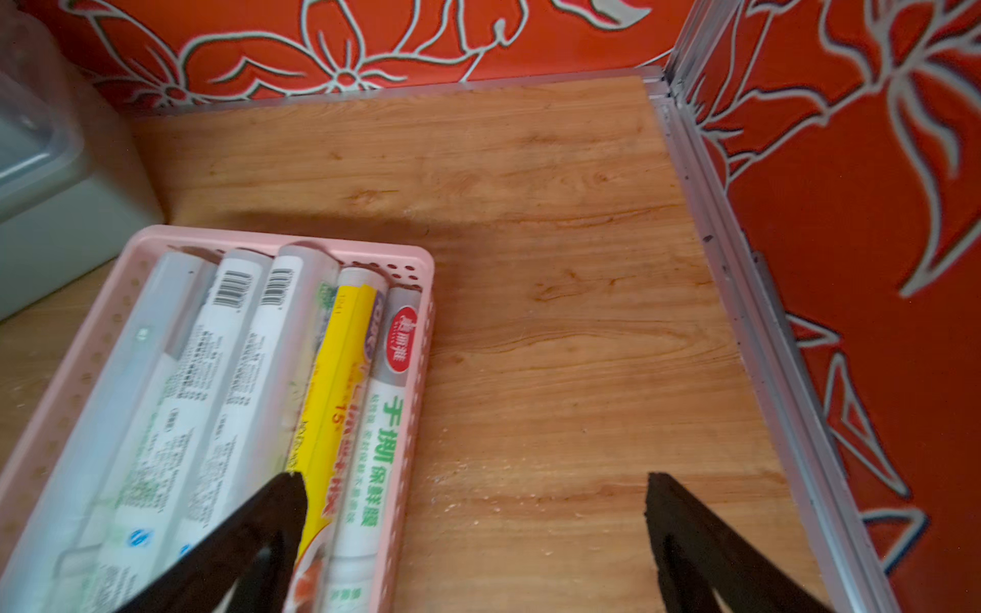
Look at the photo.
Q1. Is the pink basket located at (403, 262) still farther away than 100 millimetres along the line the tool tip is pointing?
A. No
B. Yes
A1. B

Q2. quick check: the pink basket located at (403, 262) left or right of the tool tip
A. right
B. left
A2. B

